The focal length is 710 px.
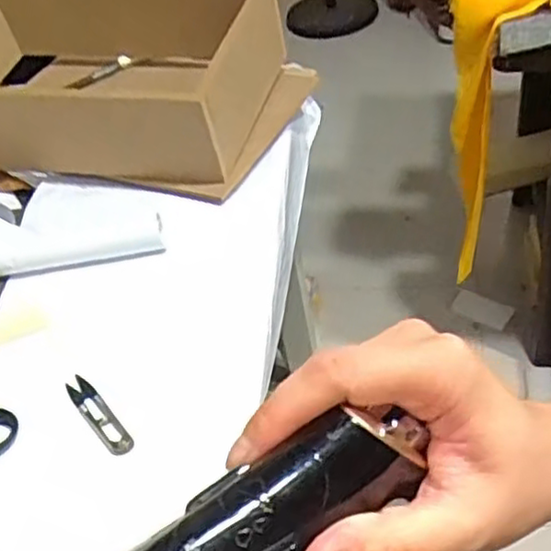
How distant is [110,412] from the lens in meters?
0.582

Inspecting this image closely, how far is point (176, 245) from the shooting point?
0.720 meters

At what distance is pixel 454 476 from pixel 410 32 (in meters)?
2.470

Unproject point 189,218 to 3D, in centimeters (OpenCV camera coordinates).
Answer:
(-8.8, -5.8, 74.6)

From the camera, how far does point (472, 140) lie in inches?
41.83

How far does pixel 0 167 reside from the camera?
88.4 centimetres

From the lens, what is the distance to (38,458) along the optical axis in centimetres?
56.1

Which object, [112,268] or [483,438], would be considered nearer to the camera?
[483,438]

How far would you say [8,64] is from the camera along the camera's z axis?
103.0cm

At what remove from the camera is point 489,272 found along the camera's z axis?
1814 mm

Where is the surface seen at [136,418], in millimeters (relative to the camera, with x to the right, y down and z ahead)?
(-113, 116, 572)

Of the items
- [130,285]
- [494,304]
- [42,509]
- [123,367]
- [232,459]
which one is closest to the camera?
[232,459]

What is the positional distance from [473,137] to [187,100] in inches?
20.73

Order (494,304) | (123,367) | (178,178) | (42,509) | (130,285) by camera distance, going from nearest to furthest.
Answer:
1. (42,509)
2. (123,367)
3. (130,285)
4. (178,178)
5. (494,304)

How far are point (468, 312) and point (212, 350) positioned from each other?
1.027 m

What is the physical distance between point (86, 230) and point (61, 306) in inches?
4.06

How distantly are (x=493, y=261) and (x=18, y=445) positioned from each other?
144.5 cm

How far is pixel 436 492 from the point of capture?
0.227m

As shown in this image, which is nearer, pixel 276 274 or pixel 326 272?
pixel 276 274

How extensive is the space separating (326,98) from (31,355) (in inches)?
55.95

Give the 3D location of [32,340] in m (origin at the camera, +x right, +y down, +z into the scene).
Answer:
(-0.223, 0.061, 0.658)

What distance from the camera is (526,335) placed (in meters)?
1.429

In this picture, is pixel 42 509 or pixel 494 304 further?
pixel 494 304
